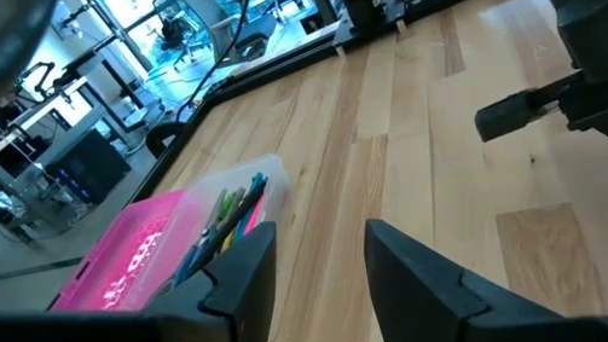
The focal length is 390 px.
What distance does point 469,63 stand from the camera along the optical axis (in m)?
0.465

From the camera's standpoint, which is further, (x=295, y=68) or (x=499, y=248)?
(x=295, y=68)

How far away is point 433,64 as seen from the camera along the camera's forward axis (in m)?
0.507

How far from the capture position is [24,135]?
3.173m

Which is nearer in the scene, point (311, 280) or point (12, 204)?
point (311, 280)

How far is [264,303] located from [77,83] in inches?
162.26

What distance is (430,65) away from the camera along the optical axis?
19.91 inches

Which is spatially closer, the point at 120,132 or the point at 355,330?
the point at 355,330

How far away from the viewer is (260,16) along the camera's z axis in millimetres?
3455

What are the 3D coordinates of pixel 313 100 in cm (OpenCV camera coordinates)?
(1.4, -10.7, 59.9)

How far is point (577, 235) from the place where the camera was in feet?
0.811

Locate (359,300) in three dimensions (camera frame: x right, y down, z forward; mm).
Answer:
(40, 94, 286)

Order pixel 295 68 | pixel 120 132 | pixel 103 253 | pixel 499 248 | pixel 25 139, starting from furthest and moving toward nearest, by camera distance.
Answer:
pixel 120 132
pixel 25 139
pixel 295 68
pixel 103 253
pixel 499 248

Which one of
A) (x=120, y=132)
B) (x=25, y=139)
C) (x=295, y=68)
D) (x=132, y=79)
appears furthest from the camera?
(x=132, y=79)

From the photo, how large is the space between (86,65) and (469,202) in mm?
4257

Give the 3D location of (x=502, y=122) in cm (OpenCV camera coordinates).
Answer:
(12.5, -3.1, 25.2)

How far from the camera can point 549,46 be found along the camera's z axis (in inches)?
16.28

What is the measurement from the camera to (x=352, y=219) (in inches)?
14.03

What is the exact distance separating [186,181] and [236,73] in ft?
1.196

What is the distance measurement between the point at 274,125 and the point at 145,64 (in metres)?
3.981

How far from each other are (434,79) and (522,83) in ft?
0.353

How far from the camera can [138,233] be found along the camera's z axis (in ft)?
1.737

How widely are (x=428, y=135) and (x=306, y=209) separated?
0.469 feet
